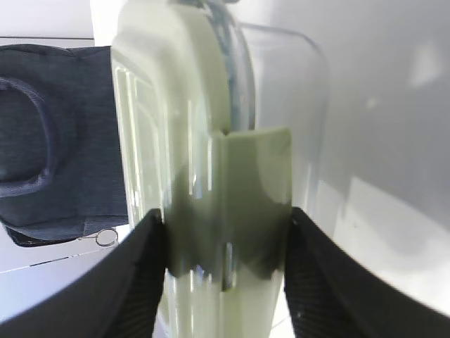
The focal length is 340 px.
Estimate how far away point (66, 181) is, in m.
0.39
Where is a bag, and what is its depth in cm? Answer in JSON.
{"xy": [63, 190], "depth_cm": 39.0}
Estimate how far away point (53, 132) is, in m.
0.37
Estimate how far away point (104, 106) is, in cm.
40.9
